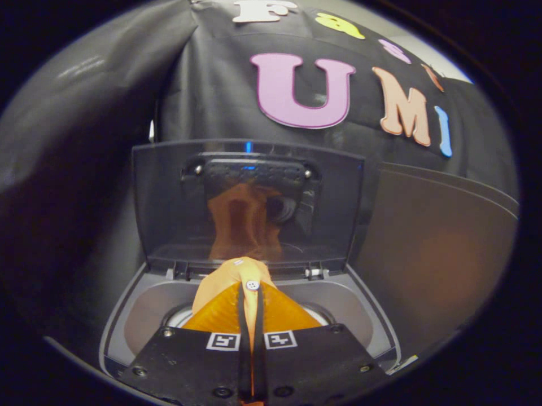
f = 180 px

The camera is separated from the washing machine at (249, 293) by 11 centimetres.
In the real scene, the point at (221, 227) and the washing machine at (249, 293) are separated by 15 centimetres, point to point.
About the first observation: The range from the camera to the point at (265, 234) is 26 centimetres.
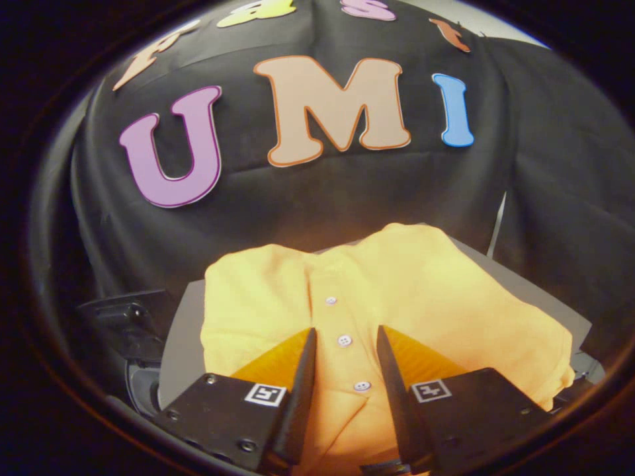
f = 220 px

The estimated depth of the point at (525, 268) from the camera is 64 centimetres.
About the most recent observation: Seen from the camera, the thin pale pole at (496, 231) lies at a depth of 79 centimetres.
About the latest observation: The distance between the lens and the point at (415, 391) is 5 centimetres.
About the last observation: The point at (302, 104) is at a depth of 35 centimetres.
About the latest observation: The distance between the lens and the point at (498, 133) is 47 centimetres.
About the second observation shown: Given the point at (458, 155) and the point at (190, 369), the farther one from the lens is the point at (458, 155).
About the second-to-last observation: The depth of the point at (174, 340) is 5 centimetres.
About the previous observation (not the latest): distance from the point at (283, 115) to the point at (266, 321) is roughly 50 centimetres
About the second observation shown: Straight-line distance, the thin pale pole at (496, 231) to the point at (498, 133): 57 centimetres.
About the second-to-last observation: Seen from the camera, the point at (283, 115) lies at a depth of 45 centimetres.
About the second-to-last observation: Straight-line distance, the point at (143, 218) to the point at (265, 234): 18 centimetres.
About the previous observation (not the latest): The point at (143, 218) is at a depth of 22 centimetres.
